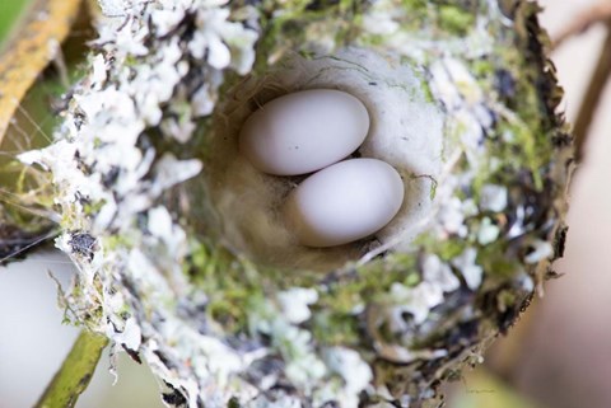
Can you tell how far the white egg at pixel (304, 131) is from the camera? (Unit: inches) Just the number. 4.8
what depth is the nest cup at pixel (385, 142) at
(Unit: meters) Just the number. 0.132
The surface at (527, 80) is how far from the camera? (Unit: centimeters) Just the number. 11.3
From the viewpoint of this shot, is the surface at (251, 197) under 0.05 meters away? Nope
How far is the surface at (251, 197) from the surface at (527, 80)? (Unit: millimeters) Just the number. 31
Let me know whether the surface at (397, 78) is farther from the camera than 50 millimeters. Yep
